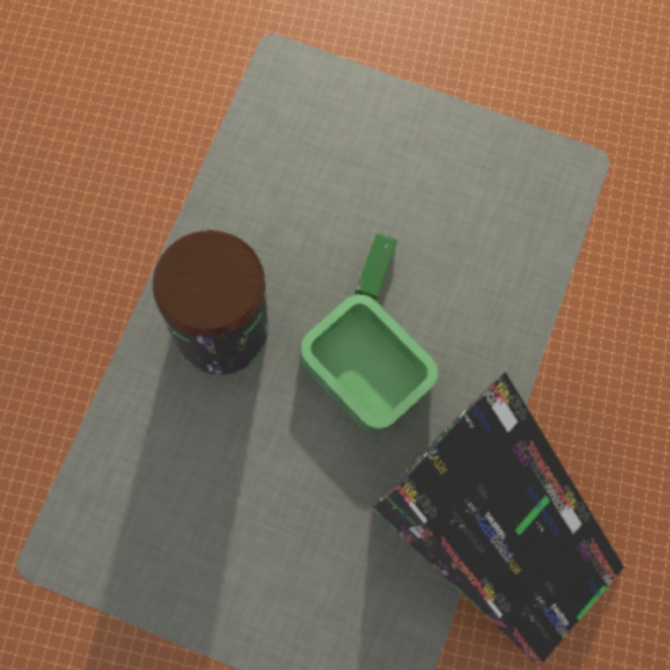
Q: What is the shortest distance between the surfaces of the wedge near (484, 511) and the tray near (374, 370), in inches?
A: Approximately 1 inch.
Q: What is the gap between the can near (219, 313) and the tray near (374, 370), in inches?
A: Approximately 1 inch.
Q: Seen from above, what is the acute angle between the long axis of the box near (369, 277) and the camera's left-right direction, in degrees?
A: Approximately 71 degrees.
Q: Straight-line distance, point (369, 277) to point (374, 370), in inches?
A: Approximately 3 inches.
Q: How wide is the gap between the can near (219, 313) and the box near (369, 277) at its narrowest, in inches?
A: Approximately 3 inches.
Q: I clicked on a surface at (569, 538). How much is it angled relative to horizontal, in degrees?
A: Approximately 40 degrees.
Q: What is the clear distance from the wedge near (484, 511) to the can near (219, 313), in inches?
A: Approximately 6 inches.
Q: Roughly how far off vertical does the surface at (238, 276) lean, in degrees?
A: Approximately 90 degrees.
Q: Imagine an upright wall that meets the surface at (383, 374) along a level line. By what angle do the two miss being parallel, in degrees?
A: Approximately 90 degrees.
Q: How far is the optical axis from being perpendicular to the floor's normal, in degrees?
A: Approximately 73 degrees.
